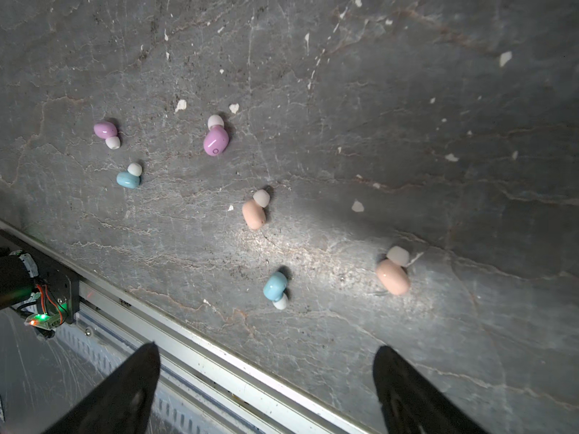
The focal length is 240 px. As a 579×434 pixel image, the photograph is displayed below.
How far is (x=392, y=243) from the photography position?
16.3 cm

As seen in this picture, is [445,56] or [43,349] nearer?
[445,56]

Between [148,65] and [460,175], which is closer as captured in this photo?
[460,175]

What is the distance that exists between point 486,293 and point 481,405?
70mm

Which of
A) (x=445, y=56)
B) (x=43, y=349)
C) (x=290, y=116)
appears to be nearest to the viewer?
(x=445, y=56)

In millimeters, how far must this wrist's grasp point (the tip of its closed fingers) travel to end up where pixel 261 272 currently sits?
105

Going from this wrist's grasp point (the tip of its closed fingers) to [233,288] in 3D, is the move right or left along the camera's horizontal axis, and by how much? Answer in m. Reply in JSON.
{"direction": "left", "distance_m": 0.042}

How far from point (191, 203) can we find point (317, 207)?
0.369 ft

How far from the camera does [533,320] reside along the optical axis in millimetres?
146

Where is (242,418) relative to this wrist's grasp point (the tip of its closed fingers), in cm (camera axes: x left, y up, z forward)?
(3.9, -13.1, 13.7)

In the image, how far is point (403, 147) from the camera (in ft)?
0.496

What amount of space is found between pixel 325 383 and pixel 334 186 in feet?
0.480

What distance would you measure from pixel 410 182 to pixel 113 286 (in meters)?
0.318

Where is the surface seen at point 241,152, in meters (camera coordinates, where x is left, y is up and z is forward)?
(0.038, 0.046, 0.186)

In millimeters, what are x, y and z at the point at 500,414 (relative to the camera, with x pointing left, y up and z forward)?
(-129, -113, 160)

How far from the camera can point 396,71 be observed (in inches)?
5.73

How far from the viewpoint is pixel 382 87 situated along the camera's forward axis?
149mm

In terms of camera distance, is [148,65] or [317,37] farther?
[148,65]

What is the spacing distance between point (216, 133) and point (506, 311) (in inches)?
8.23

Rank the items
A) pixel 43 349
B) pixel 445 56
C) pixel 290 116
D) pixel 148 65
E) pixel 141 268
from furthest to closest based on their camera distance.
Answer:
1. pixel 43 349
2. pixel 141 268
3. pixel 148 65
4. pixel 290 116
5. pixel 445 56

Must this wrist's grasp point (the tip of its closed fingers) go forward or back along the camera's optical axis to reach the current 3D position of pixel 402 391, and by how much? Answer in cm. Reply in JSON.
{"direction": "back", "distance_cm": 2.1}

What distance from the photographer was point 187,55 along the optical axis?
186mm

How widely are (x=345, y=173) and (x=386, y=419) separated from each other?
121 mm

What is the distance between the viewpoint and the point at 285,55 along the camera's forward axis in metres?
0.163

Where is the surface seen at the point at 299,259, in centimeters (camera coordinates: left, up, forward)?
(-0.6, -3.0, 18.6)

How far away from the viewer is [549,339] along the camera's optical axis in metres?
0.146

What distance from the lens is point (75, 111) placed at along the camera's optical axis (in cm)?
24.0
